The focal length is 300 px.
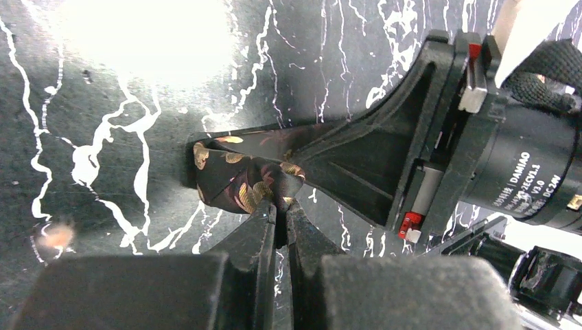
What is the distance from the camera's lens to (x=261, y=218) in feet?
0.36

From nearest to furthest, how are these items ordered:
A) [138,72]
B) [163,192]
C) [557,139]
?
[557,139], [138,72], [163,192]

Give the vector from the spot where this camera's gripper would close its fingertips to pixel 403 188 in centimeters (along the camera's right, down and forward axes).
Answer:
(6.2, -0.8, 0.0)

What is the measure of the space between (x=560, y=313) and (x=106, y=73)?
1.731 ft

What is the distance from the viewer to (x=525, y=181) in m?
0.13

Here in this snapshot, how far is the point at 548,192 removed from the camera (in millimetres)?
125

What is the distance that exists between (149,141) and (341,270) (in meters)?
0.16

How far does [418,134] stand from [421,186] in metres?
0.03

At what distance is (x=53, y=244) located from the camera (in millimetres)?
151

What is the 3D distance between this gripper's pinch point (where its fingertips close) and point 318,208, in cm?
11.1

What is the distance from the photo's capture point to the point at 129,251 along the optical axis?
0.571 ft

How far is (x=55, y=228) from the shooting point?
15.0cm

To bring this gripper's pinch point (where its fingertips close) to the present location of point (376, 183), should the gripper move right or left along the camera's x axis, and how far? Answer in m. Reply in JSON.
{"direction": "right", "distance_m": 0.053}

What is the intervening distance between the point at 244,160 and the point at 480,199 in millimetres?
116

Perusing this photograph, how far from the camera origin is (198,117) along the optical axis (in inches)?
6.95

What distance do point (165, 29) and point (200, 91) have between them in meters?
0.04

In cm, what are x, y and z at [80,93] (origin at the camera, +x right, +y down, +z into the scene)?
(-9.9, -3.6, 14.1)

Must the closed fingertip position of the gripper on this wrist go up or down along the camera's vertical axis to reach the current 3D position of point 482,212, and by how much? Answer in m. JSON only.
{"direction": "down", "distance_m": 0.053}

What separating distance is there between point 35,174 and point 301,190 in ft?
0.54

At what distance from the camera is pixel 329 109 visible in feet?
0.76

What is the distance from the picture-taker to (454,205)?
0.14 meters

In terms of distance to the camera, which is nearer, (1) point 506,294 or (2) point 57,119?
(1) point 506,294

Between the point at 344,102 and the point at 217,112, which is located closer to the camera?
the point at 217,112

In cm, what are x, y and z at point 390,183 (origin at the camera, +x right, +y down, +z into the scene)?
(5.7, 0.8, 16.1)

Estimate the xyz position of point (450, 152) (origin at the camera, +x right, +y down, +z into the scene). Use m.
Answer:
(0.073, -0.007, 0.131)

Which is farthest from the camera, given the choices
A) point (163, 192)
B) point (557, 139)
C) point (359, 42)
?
point (359, 42)

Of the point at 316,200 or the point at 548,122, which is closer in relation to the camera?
the point at 548,122
